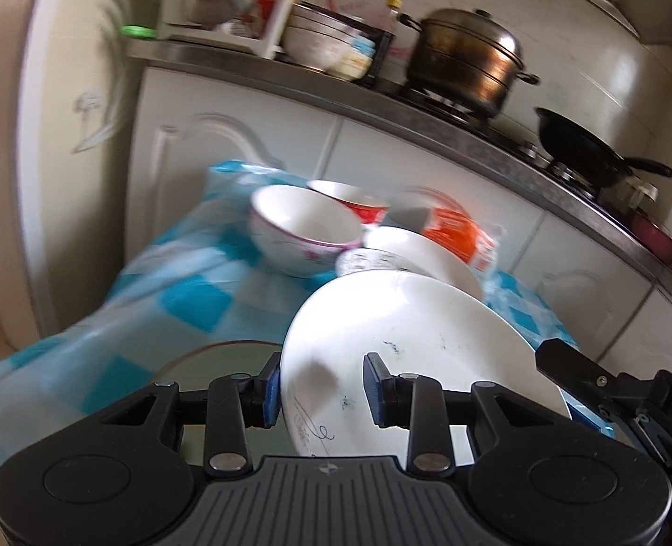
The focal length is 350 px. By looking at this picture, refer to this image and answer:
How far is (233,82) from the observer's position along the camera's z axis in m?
0.479

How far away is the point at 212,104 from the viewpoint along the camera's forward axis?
1.648ft

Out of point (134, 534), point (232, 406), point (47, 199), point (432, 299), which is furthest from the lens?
point (47, 199)

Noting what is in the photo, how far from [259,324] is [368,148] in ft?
1.190

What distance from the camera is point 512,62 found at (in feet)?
1.752

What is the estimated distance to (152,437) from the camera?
6.1 centimetres

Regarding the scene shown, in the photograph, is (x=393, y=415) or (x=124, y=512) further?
(x=393, y=415)

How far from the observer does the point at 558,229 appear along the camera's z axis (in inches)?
21.11

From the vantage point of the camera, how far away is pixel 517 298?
0.511 m

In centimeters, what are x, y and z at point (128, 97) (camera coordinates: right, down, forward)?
(-41.4, -35.0, 53.9)

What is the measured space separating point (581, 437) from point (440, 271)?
41.0 cm

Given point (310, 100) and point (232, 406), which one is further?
point (310, 100)

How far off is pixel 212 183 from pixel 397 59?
0.686 m

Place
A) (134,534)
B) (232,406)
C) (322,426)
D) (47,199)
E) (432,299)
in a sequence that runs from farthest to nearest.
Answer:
(47,199) → (432,299) → (322,426) → (232,406) → (134,534)

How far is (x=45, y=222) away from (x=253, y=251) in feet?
1.538

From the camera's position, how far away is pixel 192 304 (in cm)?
25.3

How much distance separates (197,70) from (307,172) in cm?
26.0

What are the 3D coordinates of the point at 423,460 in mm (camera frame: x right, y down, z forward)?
(17, 37, 60)

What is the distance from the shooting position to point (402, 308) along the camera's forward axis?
0.639ft

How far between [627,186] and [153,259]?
119.4cm

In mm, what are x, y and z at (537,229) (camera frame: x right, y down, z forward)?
(361, -78, 545)

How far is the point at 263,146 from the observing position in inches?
21.06
